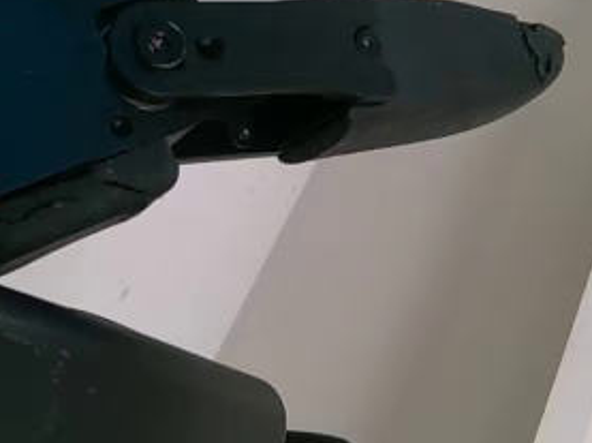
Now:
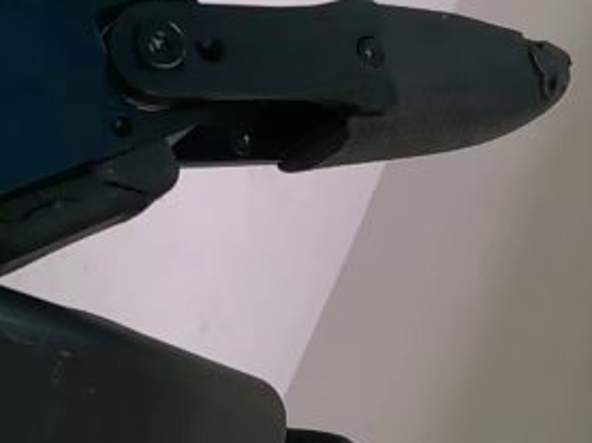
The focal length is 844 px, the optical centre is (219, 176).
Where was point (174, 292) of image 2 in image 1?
[93, 256]
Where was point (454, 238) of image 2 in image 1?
[393, 227]
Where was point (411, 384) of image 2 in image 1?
[341, 368]
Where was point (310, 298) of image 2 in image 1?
[240, 275]
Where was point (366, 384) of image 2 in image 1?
[297, 366]
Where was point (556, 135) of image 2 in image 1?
[499, 131]
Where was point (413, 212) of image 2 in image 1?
[354, 200]
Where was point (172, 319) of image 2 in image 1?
[90, 285]
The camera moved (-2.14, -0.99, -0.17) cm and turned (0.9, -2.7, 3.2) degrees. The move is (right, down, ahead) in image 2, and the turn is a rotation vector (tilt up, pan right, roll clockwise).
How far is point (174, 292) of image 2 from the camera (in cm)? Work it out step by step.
In image 1: (93, 256)
Lens distortion: small
With the camera's turn undone = (93, 256) rotated by (-0.9, 2.7, -3.2) degrees = (138, 275)
Shift in x = 138 - 174 = -36 px
Pixels from centre = 138 - 219 = -81 px
Depth = (focal length × move right - pixels from centre × move ahead) / shift = (844 × (-2.14) - (-81) × (-0.17)) / (-36) = (-1806.16 - 13.77) / (-36) = -1819.93 / (-36) = 50.6 cm
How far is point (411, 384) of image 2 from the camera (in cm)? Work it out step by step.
In image 1: (341, 368)
Lens distortion: small
With the camera's turn undone = (341, 368) rotated by (-0.9, 2.7, -3.2) degrees = (393, 375)
Shift in x = 393 - 411 = -18 px
Pixels from centre = 393 - 219 = 174 px
Depth = (focal length × move right - pixels from centre × move ahead) / shift = (844 × (-2.14) - 174 × (-0.17)) / (-18) = (-1806.16 - (-29.58)) / (-18) = -1776.58 / (-18) = 98.7 cm
